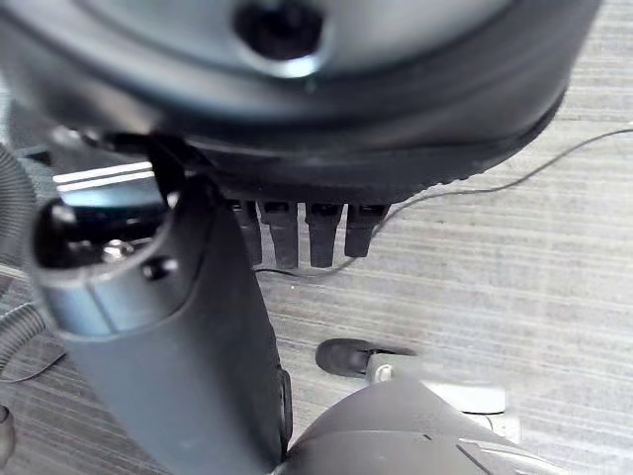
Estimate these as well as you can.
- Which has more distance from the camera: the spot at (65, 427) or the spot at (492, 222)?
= spot at (65, 427)
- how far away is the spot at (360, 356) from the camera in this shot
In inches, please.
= 23.4
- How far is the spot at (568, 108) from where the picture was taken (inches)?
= 22.4
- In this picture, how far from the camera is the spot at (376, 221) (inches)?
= 5.1
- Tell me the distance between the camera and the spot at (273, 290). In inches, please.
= 27.7
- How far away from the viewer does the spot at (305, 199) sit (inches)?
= 3.5
